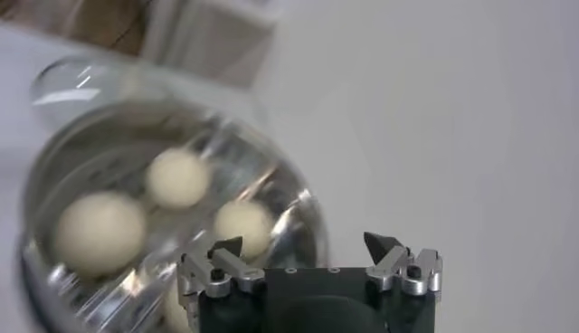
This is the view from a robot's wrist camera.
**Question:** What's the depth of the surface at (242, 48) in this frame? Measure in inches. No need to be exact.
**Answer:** 40

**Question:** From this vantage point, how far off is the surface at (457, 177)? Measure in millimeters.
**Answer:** 490

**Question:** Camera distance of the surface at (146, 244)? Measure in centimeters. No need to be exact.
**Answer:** 32

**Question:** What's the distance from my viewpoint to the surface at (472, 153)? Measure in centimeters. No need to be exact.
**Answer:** 48

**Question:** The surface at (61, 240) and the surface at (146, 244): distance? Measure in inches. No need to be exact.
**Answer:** 3

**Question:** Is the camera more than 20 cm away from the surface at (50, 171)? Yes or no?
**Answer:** Yes.

